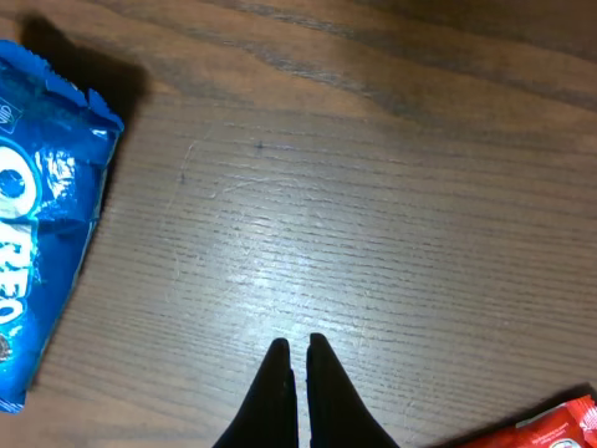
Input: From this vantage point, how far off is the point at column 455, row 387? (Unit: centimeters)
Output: 19.3 cm.
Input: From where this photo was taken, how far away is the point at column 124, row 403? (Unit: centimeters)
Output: 23.1 cm.
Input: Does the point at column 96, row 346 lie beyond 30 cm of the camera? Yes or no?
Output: No.
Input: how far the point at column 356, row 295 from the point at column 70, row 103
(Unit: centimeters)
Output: 14.4 cm.
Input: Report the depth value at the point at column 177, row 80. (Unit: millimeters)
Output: 165 mm.
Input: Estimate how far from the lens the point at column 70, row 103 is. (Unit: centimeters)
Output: 15.6 cm.
